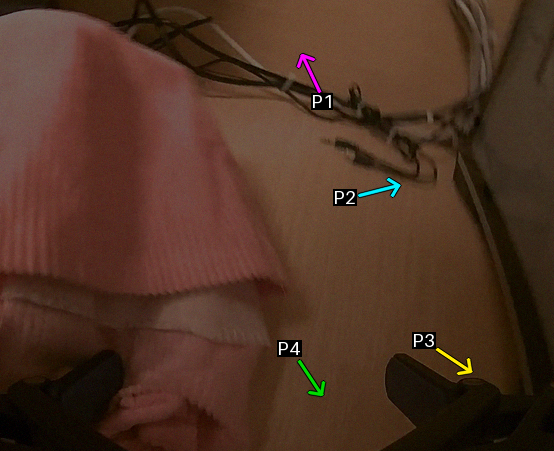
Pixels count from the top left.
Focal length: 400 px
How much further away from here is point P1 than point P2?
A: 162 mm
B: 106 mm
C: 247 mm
B
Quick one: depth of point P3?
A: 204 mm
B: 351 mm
A
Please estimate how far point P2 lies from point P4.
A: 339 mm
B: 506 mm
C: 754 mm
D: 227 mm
D
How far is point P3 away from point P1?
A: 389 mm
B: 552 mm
A
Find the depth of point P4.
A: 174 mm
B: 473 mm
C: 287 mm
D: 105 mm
A
